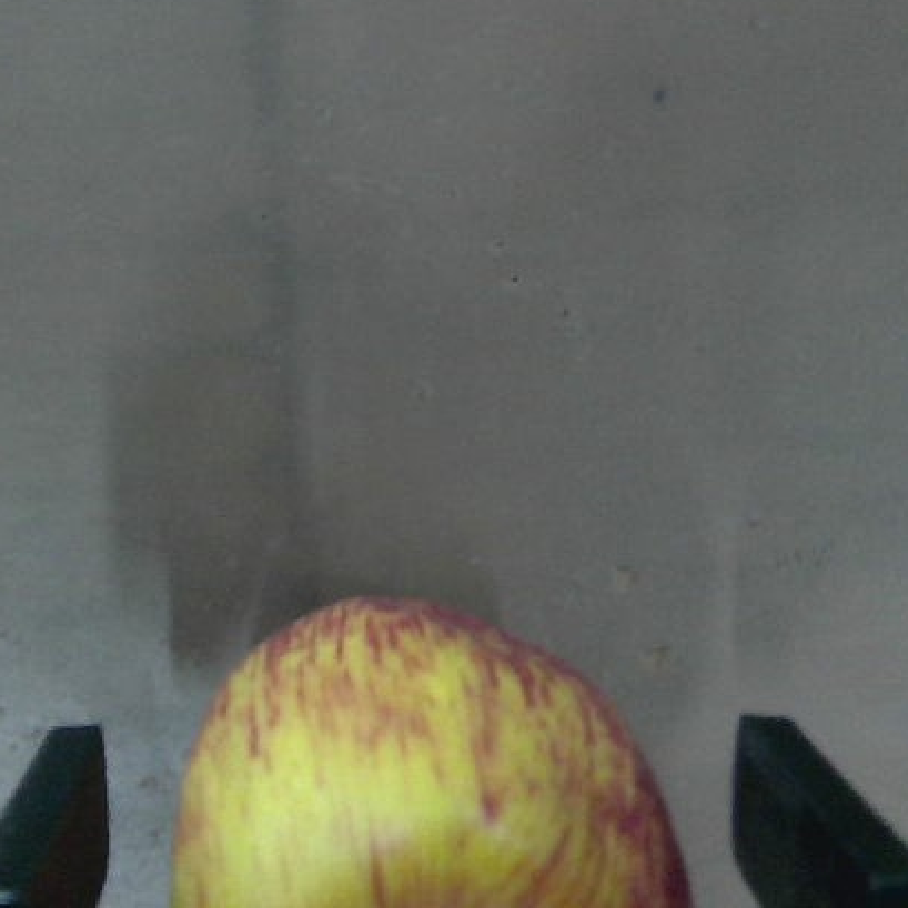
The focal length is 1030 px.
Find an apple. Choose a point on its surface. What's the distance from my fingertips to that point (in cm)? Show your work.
Where the fingertips would meet: at (414, 749), depth ≈ 16.0 cm
Apple: at (394, 753), depth ≈ 11.1 cm
Ahead = object depth - fingertip depth = 11.1 - 16.0 = -4.9 cm
Right of the fingertips ≈ -0.6 cm
Down from the fingertips ≈ -1.7 cm
Total distance = sqrt(ahead^2 + right^2 + down^2) = sqrt((-4.9)^2 + (-0.6)^2 + (-1.7)^2) = 5.2 cm
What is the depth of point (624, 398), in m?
0.164
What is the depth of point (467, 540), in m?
0.165
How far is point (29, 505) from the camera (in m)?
0.165
